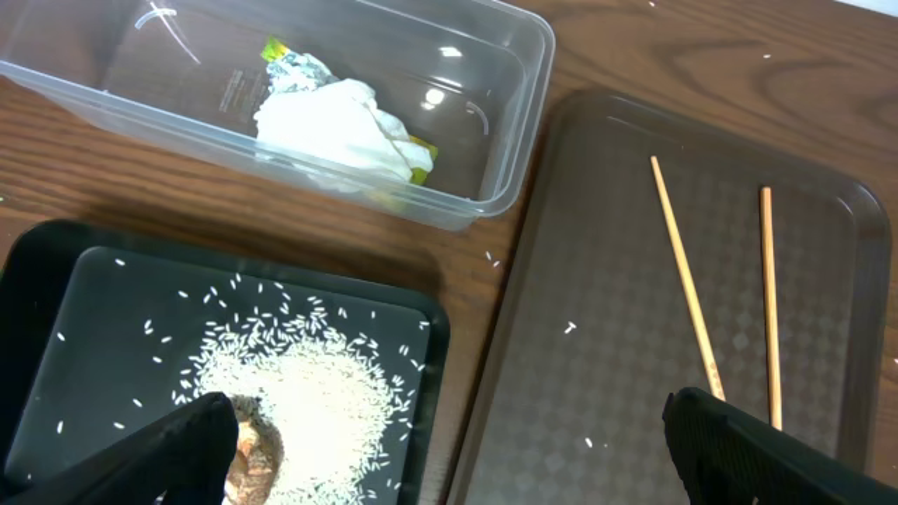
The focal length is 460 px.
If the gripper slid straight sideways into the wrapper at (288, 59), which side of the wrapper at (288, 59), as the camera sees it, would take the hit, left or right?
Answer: right
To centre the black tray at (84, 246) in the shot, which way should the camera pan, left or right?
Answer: left
